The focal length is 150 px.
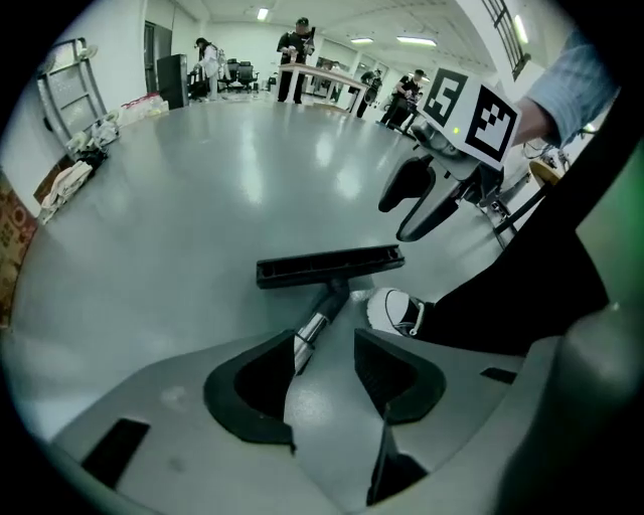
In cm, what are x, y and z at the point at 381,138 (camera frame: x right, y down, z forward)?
(52.5, -112.4, 114.4)

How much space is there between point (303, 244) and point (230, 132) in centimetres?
81.8

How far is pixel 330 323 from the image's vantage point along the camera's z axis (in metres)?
0.259

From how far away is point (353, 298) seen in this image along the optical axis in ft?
1.052

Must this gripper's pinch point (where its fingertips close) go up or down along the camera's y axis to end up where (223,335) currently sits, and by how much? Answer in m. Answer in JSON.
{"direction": "down", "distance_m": 0.078}

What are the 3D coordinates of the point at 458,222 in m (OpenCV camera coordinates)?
(0.730, -0.200, 0.666)

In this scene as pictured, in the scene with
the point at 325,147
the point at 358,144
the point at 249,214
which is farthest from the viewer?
the point at 358,144

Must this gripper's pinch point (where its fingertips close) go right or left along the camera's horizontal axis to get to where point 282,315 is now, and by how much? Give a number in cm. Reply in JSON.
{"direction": "left", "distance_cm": 8.7}

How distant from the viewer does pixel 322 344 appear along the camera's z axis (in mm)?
258

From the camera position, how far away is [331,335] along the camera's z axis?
0.888 ft

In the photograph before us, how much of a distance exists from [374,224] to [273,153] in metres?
0.506

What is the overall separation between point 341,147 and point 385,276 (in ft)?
2.535

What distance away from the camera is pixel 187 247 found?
0.268 meters

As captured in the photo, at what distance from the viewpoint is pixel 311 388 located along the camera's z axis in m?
0.213

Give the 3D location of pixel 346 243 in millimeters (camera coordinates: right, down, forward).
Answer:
(55, -39, 388)

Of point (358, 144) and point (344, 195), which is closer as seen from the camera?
point (344, 195)

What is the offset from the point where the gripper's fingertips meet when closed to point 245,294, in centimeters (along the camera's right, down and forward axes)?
(-15.9, 1.3, 15.3)

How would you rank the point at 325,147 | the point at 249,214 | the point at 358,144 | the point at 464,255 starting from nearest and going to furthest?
1. the point at 249,214
2. the point at 464,255
3. the point at 325,147
4. the point at 358,144

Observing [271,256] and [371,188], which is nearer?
[271,256]

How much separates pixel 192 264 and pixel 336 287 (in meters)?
0.299

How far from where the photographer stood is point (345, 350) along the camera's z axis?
262 millimetres

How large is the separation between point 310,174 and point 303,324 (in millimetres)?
498

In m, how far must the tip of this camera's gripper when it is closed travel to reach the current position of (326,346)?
0.183

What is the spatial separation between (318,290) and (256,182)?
384 millimetres

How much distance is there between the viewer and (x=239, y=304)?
0.825 ft

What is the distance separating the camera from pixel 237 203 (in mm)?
364
